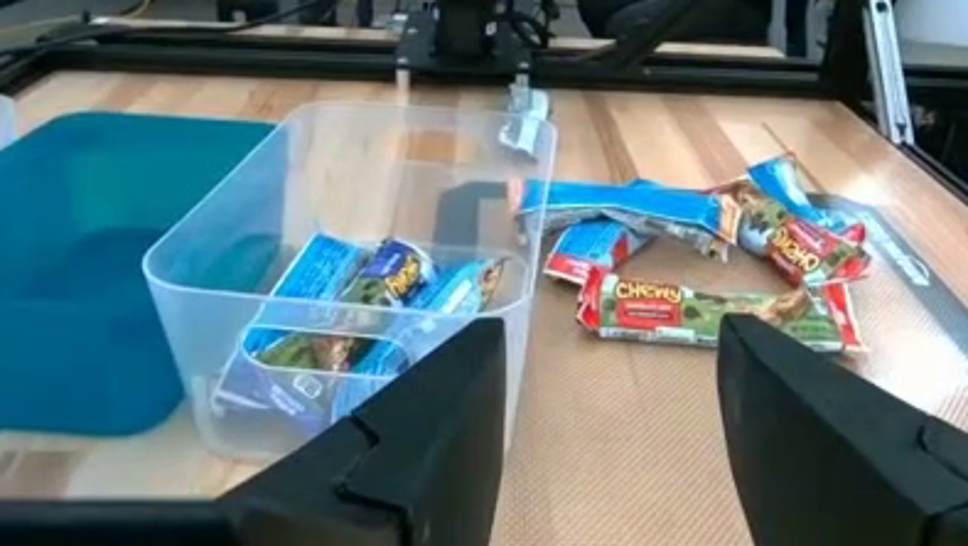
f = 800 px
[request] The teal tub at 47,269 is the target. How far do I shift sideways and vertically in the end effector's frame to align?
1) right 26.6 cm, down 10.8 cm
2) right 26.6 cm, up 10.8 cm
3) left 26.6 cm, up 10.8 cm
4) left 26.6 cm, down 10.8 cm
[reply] 4) left 26.6 cm, down 10.8 cm
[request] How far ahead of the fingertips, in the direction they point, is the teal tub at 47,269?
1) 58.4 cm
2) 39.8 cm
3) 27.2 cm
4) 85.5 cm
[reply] 3) 27.2 cm
